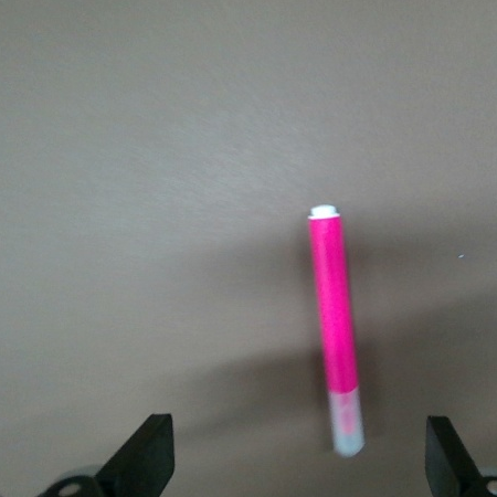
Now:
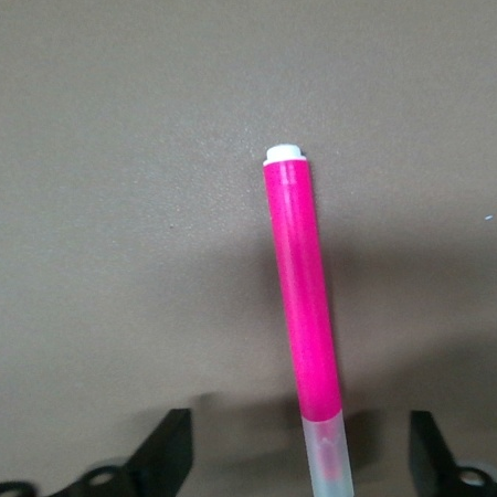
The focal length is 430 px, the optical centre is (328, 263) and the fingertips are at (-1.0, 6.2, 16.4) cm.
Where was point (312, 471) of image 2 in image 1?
[333, 427]
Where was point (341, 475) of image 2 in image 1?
[356, 429]
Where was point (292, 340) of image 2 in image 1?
[324, 339]
